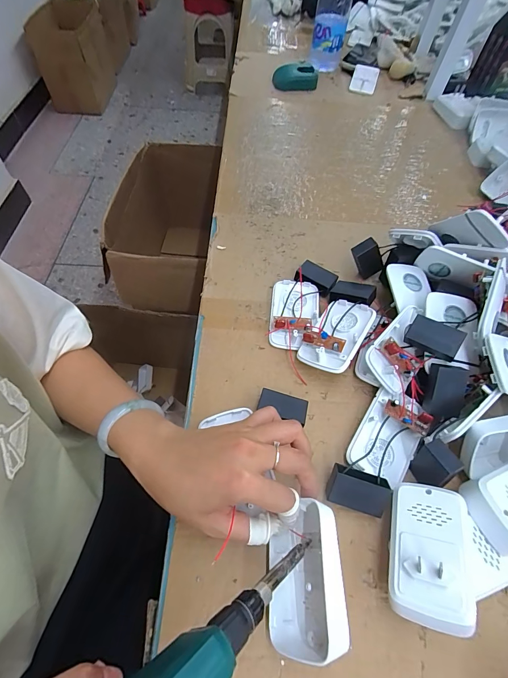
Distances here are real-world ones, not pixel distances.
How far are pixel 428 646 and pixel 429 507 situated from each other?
0.332ft

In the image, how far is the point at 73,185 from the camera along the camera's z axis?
166.6cm

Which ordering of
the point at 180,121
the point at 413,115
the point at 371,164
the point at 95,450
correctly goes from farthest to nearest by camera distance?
the point at 180,121 → the point at 413,115 → the point at 371,164 → the point at 95,450

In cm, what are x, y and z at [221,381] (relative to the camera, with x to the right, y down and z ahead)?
(-3.4, 4.6, 35.0)

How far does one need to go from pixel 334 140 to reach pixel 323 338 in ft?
1.540

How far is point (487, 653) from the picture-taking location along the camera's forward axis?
0.827 feet

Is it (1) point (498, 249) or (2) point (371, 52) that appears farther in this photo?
(2) point (371, 52)

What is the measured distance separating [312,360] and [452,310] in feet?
0.527

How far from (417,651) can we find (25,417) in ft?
1.131

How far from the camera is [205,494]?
232 mm

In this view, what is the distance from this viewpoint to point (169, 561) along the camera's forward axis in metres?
0.269

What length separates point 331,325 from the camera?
37.3cm

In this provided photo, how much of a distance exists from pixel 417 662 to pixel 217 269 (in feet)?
1.381

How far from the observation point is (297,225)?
48.7cm

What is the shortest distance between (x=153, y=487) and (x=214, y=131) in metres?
2.229

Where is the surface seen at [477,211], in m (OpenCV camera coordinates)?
(0.245, -0.140, 0.358)

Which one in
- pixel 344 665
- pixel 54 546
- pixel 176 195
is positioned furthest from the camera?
pixel 176 195

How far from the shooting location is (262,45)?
0.844 m

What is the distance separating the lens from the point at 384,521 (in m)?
0.290

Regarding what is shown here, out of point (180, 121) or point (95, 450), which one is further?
point (180, 121)

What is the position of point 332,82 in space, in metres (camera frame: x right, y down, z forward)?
(0.183, -0.596, 0.756)

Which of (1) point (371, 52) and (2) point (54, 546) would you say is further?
(1) point (371, 52)

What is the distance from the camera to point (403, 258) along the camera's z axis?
0.403 meters
